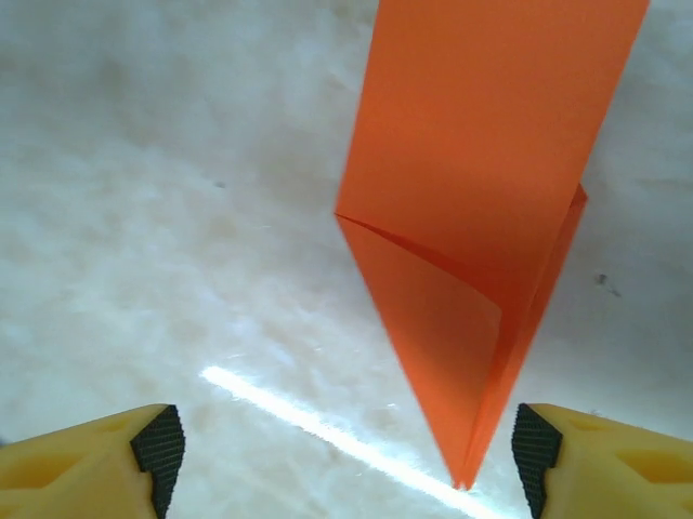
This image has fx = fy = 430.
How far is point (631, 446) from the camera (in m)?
0.070
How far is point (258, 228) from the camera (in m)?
0.206
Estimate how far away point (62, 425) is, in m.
0.224
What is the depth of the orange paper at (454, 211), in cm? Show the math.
Actual span ~ 10.1 cm
Edge pixels: (344, 177), (567, 247)
Span in pixels = sqrt((567 - 344)**2 + (247 - 177)**2) = 234 px
Distance from the camera = focal length * actual span / span in pixels = 430 * 10.1 / 234 = 18.6 cm
